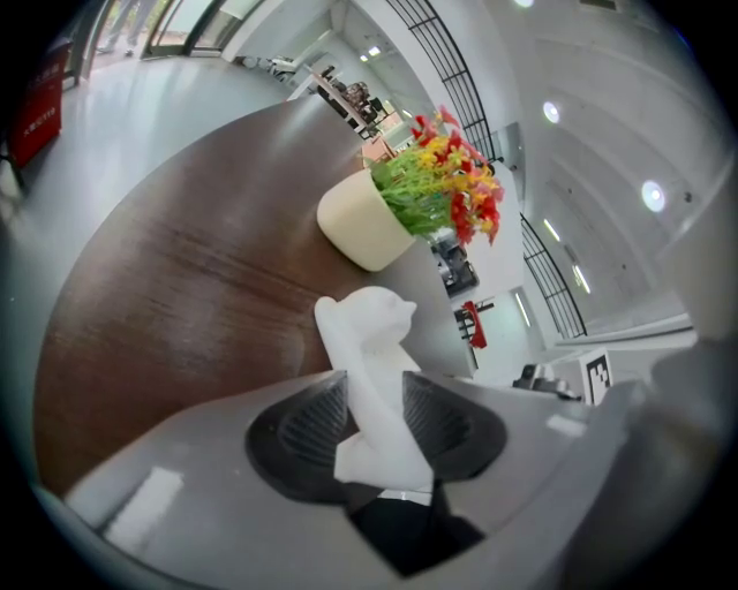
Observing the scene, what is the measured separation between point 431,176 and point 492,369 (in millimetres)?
6557

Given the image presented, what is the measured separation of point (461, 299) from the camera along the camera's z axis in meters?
3.806

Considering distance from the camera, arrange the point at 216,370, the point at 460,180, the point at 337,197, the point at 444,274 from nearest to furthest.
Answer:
the point at 216,370
the point at 460,180
the point at 337,197
the point at 444,274

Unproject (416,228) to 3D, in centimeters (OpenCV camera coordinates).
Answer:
(4.9, -6.5, 17.8)

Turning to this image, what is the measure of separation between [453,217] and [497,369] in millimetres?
6535

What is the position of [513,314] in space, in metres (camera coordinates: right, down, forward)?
(4.612, 0.816, 4.663)

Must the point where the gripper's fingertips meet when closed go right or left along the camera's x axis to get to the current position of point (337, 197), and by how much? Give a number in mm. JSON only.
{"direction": "left", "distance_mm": 43}

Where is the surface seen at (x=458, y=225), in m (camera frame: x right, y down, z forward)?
(0.081, -0.059, 0.146)

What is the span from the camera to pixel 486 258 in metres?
3.676

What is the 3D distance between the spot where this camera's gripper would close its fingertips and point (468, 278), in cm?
367.1

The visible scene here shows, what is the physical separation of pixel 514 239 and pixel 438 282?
14.406 feet

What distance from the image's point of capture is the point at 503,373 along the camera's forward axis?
4.434 m

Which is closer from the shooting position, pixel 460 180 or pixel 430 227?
pixel 460 180

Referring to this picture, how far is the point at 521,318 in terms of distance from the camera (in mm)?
4491

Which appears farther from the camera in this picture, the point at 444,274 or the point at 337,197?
the point at 444,274

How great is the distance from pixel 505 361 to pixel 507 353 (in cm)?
27.0

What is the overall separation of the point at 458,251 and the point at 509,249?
67.02 inches

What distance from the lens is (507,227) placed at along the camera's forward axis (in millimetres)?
3497

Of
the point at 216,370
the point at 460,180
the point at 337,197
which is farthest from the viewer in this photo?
the point at 337,197

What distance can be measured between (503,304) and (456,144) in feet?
21.165

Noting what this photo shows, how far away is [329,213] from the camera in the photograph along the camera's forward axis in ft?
0.549

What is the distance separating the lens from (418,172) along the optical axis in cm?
13.0

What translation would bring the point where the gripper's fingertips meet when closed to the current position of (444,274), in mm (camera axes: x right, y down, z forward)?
(1257, -296, 2737)

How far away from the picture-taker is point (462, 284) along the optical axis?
3292mm

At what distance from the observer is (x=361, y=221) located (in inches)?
6.54

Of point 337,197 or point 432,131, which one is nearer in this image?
point 432,131

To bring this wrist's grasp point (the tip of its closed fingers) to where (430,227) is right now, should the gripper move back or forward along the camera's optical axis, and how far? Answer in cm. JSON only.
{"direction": "forward", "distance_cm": 6.0}
